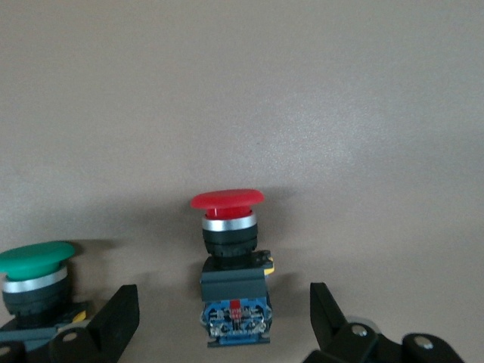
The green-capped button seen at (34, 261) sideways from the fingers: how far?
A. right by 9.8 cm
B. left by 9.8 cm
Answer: B. left by 9.8 cm
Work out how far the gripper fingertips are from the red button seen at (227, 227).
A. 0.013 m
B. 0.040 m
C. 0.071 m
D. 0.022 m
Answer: B. 0.040 m
